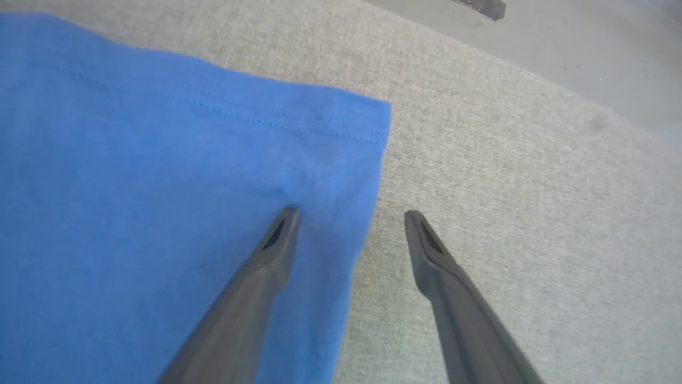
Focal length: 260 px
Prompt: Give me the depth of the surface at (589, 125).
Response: about 6.4 inches

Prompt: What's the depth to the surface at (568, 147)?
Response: about 6.1 inches

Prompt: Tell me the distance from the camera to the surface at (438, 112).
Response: about 5.3 inches

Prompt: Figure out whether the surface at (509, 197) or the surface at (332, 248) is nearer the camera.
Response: the surface at (332, 248)

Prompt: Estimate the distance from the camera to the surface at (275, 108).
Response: about 4.3 inches

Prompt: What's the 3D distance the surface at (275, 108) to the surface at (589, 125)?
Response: about 7.5 inches

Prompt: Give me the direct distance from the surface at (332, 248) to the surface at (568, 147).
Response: about 6.1 inches

